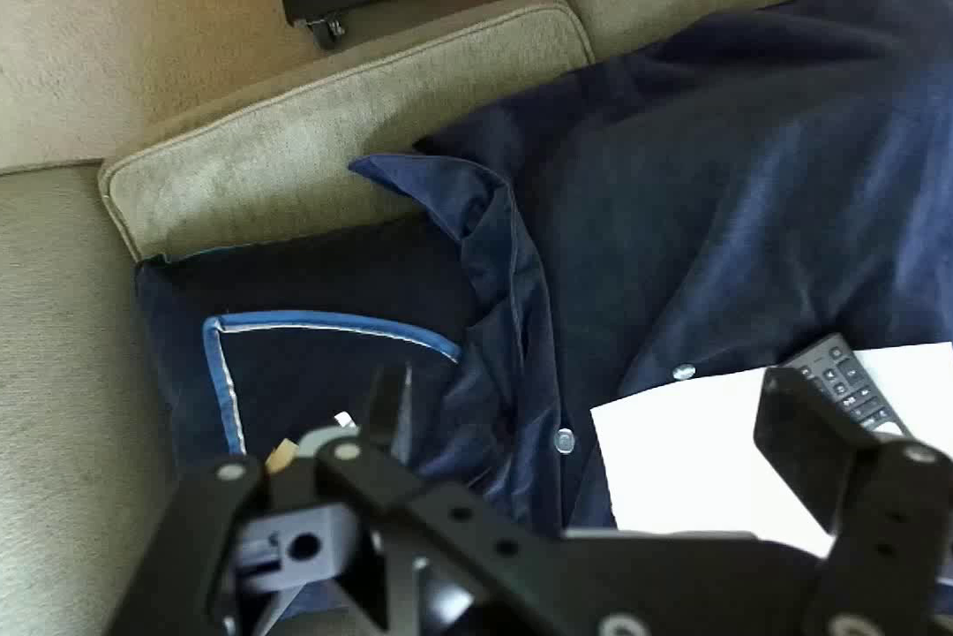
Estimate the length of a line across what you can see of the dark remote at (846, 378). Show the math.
Actual span ≈ 8.8 cm
Opposite edges: (807, 348), (902, 421)
Apparent span = √((902 − 807)² + (421 − 348)²) = 120 px
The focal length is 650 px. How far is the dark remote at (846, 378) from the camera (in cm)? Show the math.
Depth = focal length × actual span ÷ apparent span = 650 × 8.8 ÷ 120 = 47.7 cm
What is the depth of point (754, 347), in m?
0.526
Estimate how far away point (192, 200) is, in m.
0.715
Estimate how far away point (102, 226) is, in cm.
70.7
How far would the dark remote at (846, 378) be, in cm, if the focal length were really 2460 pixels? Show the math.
Depth = focal length × actual span ÷ apparent span = 2460 × 8.8 ÷ 120 = 180.4 cm
